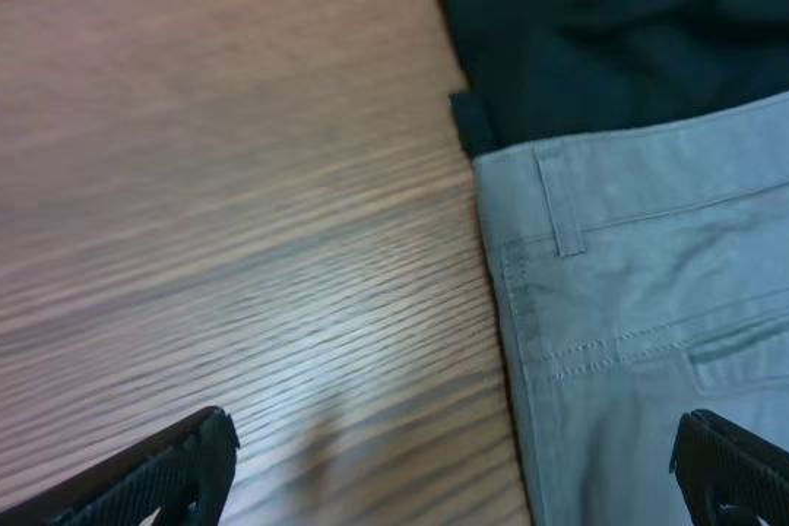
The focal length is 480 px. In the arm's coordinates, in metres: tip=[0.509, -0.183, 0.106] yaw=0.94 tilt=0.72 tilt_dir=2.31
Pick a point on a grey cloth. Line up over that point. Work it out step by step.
Grey cloth: at (707, 240)
Going straight down, the gripper lands at: (410, 413)
Error right in the picture ≈ 0.119 m
Error up in the picture ≈ 0.071 m
Picture right, in the arm's axes = (cos(yaw), sin(yaw)) = (cos(0.94), sin(0.94)) = (0.590, 0.808)
Picture up, in the arm's axes = (-sin(yaw), cos(yaw)) = (-0.808, 0.590)
Move = error right × picture right + error up × picture up = 0.119 × (0.590, 0.808) + 0.071 × (-0.808, 0.590) = (0.013, 0.138) m
Target = tip + move = (0.509, -0.183) + (0.013, 0.138) = (0.522, -0.045) m
Distance to move = √(0.013² + 0.138²) = 0.139 m
Lined up before moving (within 0.02 m)? 0.139 ≥ 0.02, so no
